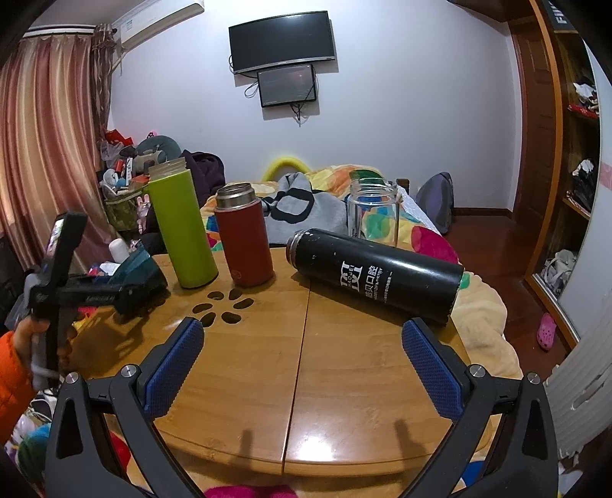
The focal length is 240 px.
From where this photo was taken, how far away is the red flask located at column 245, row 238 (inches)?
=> From where the picture was taken, the red flask located at column 245, row 238 is about 10.9 inches away.
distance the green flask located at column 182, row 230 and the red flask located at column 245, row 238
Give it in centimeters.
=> The 3D distance between the green flask located at column 182, row 230 and the red flask located at column 245, row 238 comes to 9.1 centimeters.
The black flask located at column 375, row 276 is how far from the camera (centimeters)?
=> Measured from the camera, the black flask located at column 375, row 276 is 22.3 centimeters away.
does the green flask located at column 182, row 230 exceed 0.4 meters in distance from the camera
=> nope
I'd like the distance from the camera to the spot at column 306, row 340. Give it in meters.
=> Measured from the camera, the spot at column 306, row 340 is 0.220 meters away.
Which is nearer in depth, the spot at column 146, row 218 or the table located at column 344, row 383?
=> Between the table located at column 344, row 383 and the spot at column 146, row 218, the nearer to the camera turns out to be the table located at column 344, row 383.
